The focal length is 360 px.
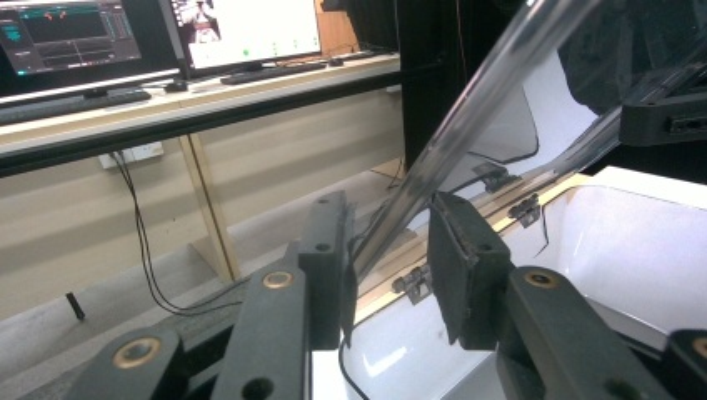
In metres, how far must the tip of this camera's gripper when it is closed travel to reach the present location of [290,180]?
1.419

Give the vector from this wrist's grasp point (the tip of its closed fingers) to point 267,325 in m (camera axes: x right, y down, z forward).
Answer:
(-0.024, 0.013, -0.054)

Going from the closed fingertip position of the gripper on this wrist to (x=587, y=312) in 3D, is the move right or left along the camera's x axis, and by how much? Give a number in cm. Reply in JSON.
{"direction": "right", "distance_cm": 3.0}

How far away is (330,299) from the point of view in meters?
0.078

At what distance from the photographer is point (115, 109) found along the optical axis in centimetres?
108.3

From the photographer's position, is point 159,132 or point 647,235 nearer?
point 647,235

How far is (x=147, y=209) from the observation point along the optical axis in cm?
116.8

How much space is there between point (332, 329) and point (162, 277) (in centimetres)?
168.0

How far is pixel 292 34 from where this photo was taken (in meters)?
1.585

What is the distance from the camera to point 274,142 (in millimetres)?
1404

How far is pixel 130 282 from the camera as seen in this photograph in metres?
1.525

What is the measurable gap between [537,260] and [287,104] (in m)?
0.852

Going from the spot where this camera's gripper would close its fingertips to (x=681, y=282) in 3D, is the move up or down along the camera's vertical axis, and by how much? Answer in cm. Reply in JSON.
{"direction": "down", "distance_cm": 4.7}

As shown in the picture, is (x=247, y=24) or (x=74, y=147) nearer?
(x=74, y=147)

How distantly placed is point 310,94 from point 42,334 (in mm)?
1316

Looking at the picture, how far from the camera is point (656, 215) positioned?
233 mm

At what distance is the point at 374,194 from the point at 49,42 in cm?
147.2

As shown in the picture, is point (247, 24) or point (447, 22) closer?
point (447, 22)

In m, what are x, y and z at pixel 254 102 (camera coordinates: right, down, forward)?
(-0.257, -0.253, 0.931)

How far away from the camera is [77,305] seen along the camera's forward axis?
4.548 ft

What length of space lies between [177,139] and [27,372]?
901mm

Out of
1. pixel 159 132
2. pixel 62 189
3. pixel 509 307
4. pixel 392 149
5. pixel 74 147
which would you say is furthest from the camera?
pixel 392 149

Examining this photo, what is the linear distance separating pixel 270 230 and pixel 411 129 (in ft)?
2.889

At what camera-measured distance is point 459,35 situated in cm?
123.4

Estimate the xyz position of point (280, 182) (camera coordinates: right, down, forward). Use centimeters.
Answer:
(-29.8, -7.4, 147.7)

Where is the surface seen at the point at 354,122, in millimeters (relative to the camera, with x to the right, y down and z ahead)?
(1, -344, 1596)

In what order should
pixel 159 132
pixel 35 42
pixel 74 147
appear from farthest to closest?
pixel 35 42 > pixel 159 132 > pixel 74 147
